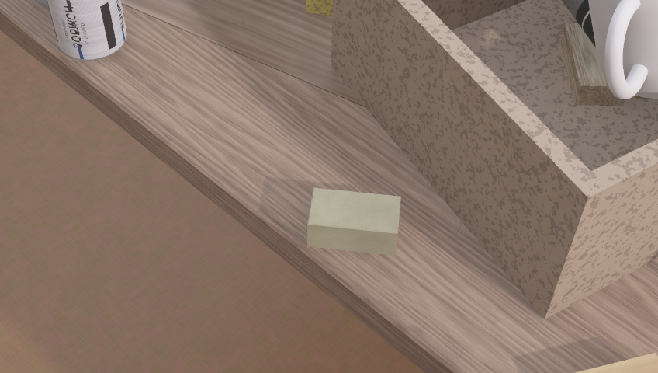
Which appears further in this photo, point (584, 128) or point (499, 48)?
point (499, 48)

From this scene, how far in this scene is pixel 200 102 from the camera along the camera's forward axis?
2.339ft

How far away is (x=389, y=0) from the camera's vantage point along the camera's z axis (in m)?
0.614

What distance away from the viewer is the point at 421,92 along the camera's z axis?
2.046ft

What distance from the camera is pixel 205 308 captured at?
130.3 centimetres

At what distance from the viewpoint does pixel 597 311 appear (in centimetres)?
60.3

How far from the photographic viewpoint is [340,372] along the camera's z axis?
4.085ft

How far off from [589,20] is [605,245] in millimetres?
199

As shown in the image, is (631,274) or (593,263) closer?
(593,263)

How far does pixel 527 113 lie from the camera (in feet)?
1.782

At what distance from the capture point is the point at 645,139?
0.692 metres

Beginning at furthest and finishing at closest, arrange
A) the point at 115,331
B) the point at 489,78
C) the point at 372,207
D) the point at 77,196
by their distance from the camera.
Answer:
the point at 77,196 > the point at 115,331 > the point at 372,207 > the point at 489,78

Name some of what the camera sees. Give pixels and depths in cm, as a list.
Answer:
- block [584,69]: 70.6 cm

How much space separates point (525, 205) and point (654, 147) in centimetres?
8.0

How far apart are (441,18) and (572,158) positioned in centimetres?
25.6

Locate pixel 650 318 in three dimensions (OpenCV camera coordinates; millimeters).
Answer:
(201, 82, 601)

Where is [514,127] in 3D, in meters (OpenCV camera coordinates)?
(0.104, -0.033, 0.542)

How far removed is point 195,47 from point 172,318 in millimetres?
620
